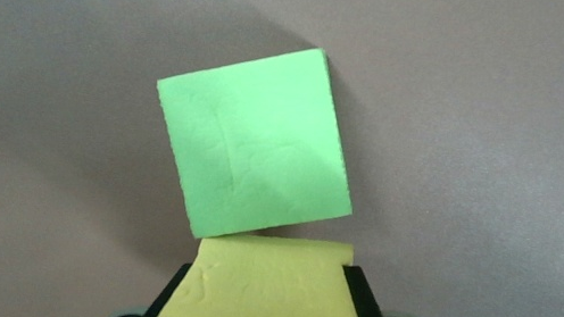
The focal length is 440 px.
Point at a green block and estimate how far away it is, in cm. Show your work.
Location: (254, 141)
Opposite edges: (175, 162), (338, 130)
Size in pixels = √((338 - 175)² + (162 - 130)²) = 166 px
Physical size ≈ 5.9 cm
Distance from the camera = focal length × physical size / size in pixels = 440 × 5.9 / 166 = 15.6 cm
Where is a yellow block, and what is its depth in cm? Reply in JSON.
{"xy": [262, 306], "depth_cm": 12.4}
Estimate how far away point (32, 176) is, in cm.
22.1
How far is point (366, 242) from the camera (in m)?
0.222
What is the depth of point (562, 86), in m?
0.208
